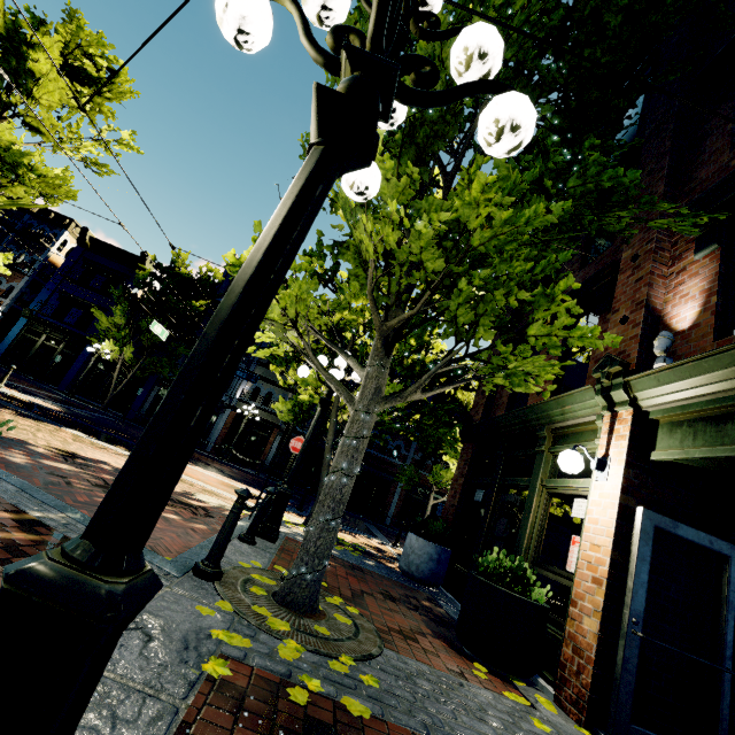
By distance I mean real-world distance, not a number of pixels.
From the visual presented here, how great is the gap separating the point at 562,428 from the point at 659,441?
70.9 inches

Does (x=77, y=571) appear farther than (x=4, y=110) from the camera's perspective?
No

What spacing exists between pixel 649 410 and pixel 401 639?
4.08 meters

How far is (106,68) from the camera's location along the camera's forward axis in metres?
10.8

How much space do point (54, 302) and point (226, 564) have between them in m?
31.8

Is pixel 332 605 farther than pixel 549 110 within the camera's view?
No

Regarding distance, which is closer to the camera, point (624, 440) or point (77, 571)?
point (77, 571)

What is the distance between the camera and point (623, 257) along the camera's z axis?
6.07 m

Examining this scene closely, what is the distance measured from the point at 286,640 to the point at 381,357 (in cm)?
288

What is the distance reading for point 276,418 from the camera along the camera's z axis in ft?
87.5

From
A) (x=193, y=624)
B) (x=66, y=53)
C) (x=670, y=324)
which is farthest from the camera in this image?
(x=66, y=53)

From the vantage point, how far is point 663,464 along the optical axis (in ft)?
14.7

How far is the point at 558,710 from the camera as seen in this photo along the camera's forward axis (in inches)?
154

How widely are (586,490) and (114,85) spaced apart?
15851mm

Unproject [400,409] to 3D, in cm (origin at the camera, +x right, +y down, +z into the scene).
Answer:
(110, 141, 1233)

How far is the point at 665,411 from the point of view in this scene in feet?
14.4

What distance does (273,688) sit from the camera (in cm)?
238

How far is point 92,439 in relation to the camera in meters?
10.3

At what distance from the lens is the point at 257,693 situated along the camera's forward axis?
7.41ft

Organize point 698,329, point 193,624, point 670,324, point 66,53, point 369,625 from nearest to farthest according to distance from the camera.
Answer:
point 193,624, point 369,625, point 698,329, point 670,324, point 66,53

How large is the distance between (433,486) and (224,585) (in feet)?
67.4

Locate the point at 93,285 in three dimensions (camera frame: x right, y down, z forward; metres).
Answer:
(-20.52, -6.15, 27.53)

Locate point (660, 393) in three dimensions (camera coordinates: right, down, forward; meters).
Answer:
(3.50, 0.31, 4.38)
